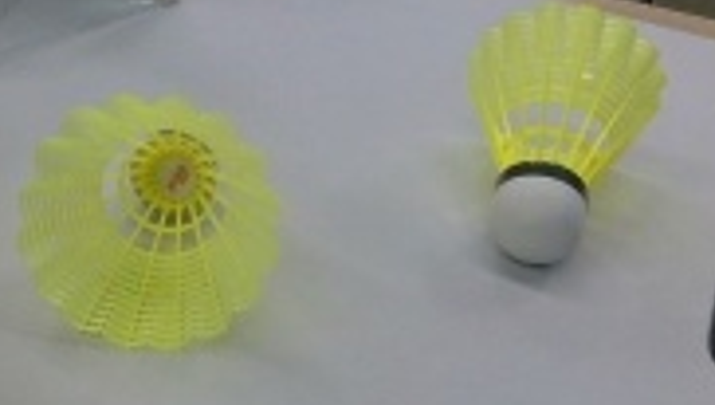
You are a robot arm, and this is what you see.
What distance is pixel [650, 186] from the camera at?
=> 314 millimetres
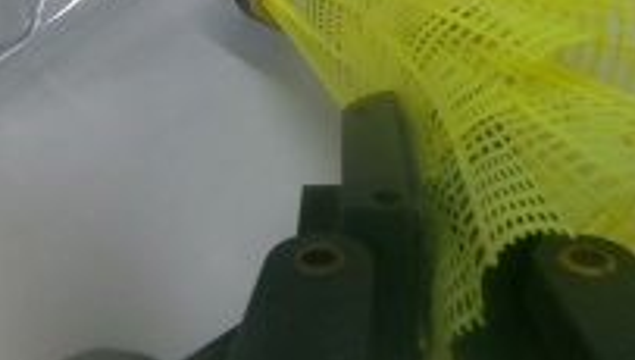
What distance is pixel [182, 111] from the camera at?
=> 157 millimetres
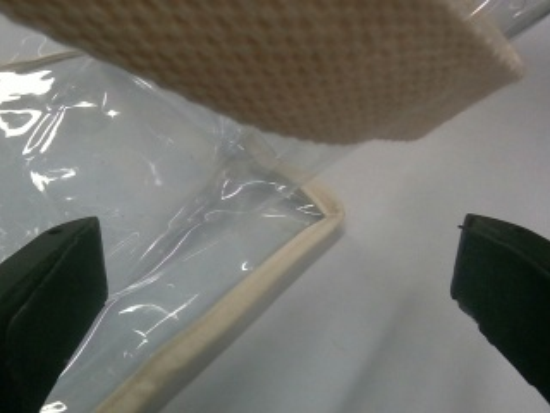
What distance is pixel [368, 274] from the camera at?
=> 170 millimetres
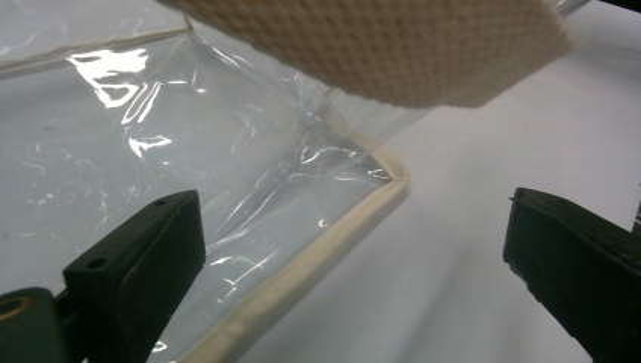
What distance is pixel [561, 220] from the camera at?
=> 72 millimetres
